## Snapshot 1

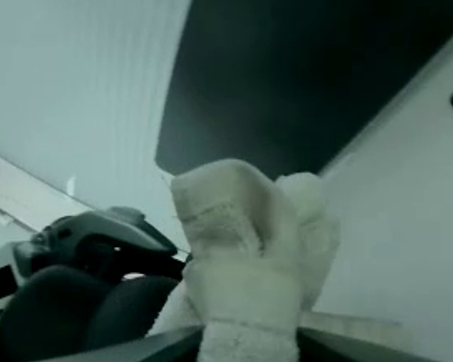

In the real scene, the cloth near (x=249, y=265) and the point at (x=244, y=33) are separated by ten inches, point to point.
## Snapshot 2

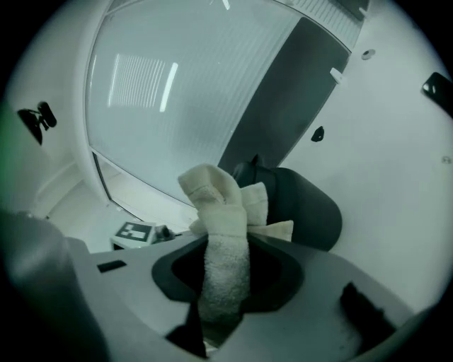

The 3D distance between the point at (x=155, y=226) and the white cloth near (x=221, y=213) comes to seven inches.
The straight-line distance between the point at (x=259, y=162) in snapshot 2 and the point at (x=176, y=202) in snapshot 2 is thirty-one inches.
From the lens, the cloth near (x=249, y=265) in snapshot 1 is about three inches away.
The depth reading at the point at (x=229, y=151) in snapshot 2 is eighteen inches.
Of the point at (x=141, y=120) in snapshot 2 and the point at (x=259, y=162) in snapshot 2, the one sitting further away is the point at (x=141, y=120) in snapshot 2.
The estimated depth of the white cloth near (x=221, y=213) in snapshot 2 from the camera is three inches.
